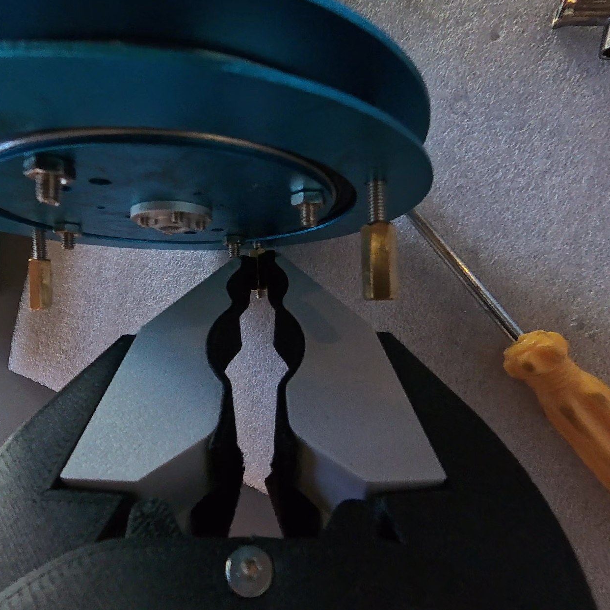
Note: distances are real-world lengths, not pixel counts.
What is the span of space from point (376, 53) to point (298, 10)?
0.050ft

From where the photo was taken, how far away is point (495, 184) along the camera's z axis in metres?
0.134

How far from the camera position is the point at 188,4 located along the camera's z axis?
0.046 metres

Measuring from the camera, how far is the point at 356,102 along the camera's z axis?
0.058 meters

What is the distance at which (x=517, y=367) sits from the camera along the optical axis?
123 millimetres

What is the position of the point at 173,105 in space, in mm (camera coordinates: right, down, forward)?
(-19, -29, 54)

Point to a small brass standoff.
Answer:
(259, 294)

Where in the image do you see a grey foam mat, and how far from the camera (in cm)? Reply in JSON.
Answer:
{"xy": [555, 155], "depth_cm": 13.0}

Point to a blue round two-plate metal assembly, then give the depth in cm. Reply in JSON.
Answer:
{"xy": [117, 89], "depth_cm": 4.9}

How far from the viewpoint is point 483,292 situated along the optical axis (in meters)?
0.132

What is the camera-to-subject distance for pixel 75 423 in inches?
2.75

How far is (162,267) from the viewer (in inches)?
6.43

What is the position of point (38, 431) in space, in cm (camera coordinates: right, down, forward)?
(-5.0, 2.3, 6.8)

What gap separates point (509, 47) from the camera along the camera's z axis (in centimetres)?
13.2
